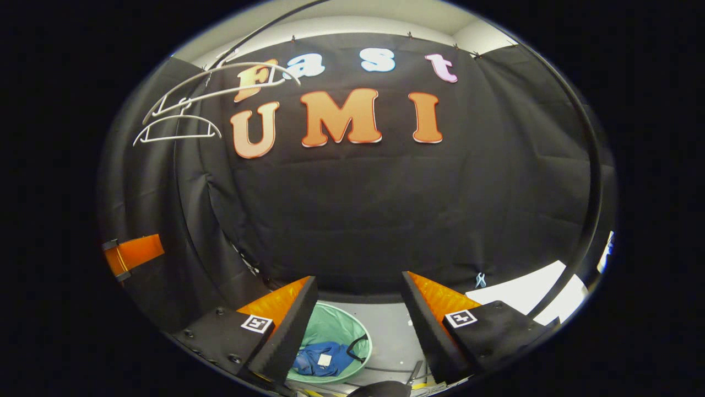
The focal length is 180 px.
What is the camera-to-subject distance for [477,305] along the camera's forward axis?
7.4cm

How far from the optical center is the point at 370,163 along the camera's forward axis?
0.806m

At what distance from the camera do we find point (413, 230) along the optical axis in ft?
2.923

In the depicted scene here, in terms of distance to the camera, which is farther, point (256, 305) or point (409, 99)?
point (409, 99)

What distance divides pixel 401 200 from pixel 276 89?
3.101 feet

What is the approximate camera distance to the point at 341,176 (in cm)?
82.1

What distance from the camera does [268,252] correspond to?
95.4cm

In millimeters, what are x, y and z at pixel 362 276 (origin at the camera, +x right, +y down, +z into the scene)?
(54, 509, 984)

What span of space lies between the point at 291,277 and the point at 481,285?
1385 millimetres

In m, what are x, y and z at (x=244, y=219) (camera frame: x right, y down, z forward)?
(-0.655, 0.117, 0.910)

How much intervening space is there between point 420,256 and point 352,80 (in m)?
1.163

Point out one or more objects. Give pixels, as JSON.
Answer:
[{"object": "bare hangers", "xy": [182, 118]}, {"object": "white sheet", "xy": [529, 289]}, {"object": "hamper", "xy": [330, 328]}]

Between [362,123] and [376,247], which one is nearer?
[362,123]

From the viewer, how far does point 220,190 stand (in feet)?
2.661

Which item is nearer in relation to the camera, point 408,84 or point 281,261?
point 408,84

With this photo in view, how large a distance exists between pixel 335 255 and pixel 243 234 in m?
0.593

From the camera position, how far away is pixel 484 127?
73.0 centimetres

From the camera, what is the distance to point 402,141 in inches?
30.55
